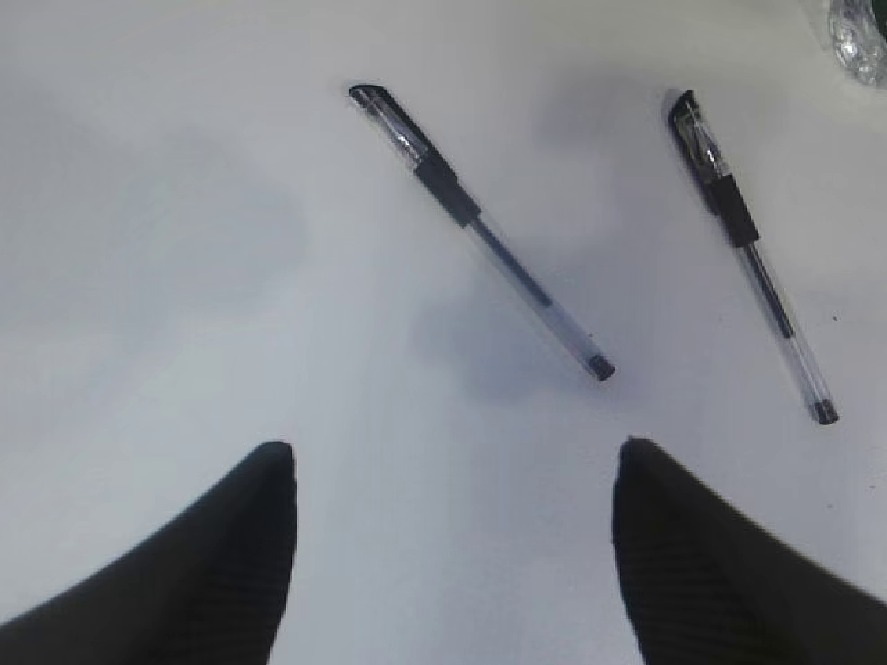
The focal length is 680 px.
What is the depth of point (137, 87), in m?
0.253
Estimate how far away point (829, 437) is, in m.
0.293
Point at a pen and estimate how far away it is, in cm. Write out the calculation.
Location: (380, 107)
Endpoints: (361, 84), (605, 378)
Apparent size = √((605 − 361)² + (378 − 84)²) = 382 px
True size ≈ 15.0 cm
Distance = focal length × true size ÷ apparent size = 680 × 15.0 ÷ 382 = 26.7 cm
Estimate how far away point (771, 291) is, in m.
0.289
